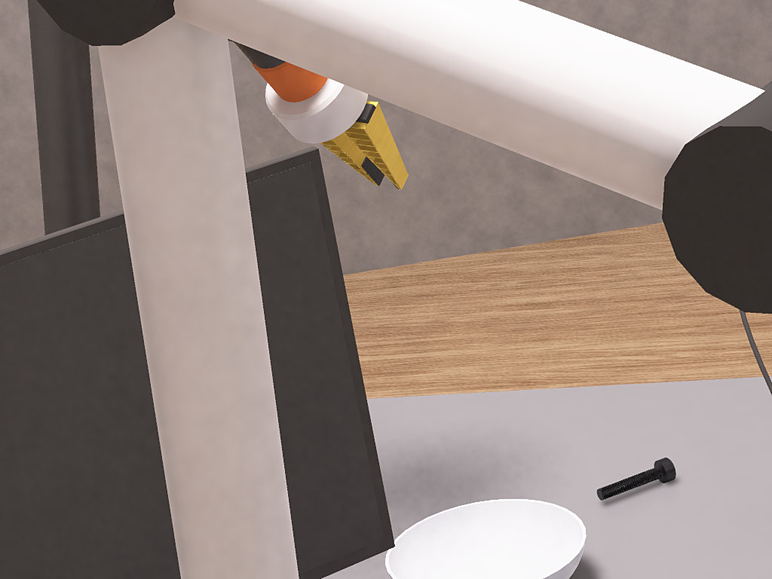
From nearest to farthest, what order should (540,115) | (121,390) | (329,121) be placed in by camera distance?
1. (540,115)
2. (121,390)
3. (329,121)

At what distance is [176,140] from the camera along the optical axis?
1341mm

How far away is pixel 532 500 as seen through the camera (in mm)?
2020

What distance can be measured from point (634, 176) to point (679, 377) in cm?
332.9

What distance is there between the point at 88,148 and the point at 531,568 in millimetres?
547

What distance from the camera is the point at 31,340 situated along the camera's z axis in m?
1.579

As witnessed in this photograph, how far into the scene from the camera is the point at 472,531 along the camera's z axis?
2.032m

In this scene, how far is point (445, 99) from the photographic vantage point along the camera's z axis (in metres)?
1.220

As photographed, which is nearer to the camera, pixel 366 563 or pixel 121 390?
pixel 121 390

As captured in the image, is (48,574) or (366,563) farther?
(366,563)

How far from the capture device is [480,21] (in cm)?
121.0

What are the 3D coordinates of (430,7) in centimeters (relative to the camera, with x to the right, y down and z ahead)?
(2.4, -15.5, 121.9)

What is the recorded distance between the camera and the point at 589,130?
1179mm

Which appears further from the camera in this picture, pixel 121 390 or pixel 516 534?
pixel 516 534

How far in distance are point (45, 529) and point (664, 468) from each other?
0.707 meters

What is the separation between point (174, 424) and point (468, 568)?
64.5cm

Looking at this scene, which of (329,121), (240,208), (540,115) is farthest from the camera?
(329,121)

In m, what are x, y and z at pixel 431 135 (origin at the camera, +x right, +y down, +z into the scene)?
(0.108, -0.366, 5.266)

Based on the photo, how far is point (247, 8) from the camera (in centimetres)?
126.4

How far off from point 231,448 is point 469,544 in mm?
640

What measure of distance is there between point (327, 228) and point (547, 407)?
27.67 inches

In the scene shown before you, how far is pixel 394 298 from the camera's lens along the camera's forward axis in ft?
16.969

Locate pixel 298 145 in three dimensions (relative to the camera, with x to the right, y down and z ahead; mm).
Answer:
(-209, -342, 5274)
